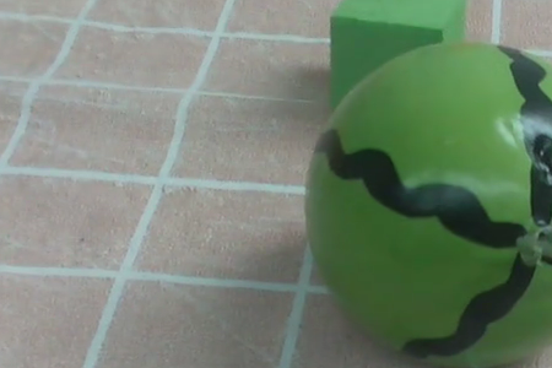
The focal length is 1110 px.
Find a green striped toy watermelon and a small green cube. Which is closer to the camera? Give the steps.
Green striped toy watermelon: pixel (467, 178), depth ~ 20.1 cm
Small green cube: pixel (390, 19), depth ~ 27.5 cm
Comparison: 20.1 < 27.5
Answer: green striped toy watermelon
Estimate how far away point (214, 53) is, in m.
0.339
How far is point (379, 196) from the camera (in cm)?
20.6
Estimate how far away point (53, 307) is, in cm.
26.1
